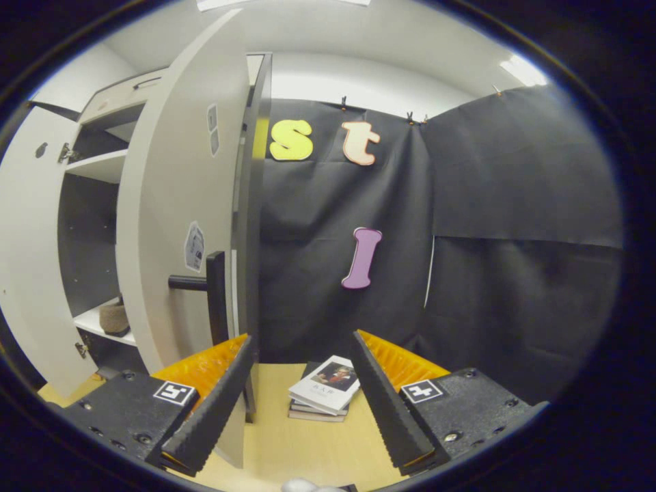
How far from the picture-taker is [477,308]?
687mm

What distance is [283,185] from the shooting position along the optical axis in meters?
0.866

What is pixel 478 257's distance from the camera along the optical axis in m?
0.710

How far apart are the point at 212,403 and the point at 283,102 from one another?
1216 mm

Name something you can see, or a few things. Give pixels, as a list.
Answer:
- cabinet [93,167]
- wooden floor [294,447]

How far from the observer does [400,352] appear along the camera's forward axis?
0.359 feet

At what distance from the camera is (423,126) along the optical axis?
94.6 centimetres

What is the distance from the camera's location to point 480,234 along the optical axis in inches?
27.78

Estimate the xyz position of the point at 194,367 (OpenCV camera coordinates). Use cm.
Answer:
(-6.8, 7.4, 8.2)

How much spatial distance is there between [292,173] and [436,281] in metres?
0.851

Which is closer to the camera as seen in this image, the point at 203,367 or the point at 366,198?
the point at 203,367

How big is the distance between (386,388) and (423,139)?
1241mm

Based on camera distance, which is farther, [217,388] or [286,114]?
[286,114]

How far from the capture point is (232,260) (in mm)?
314

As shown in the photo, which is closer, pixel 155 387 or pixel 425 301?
pixel 155 387

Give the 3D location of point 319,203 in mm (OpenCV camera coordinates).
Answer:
(-32, -200, 890)

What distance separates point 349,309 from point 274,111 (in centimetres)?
112.2

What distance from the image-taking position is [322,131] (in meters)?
0.908
